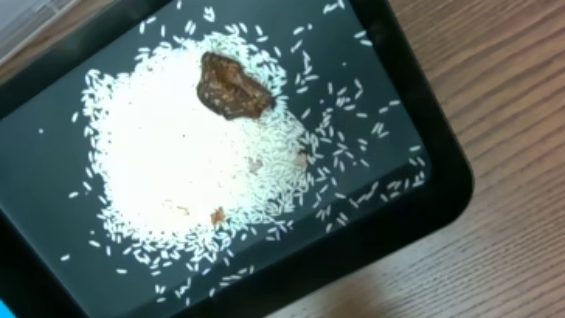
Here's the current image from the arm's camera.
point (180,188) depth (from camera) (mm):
307
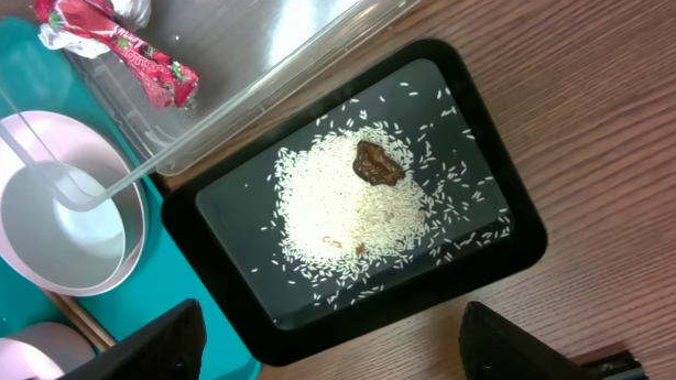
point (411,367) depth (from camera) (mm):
355
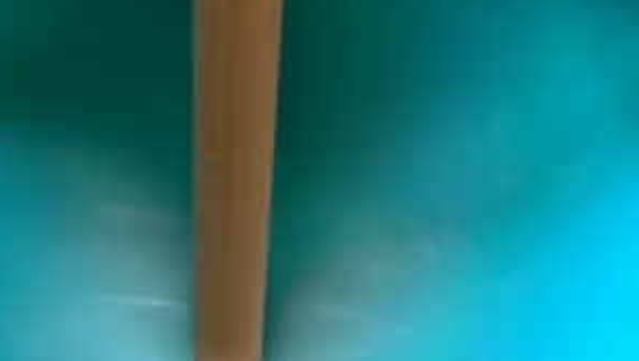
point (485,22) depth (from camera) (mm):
96
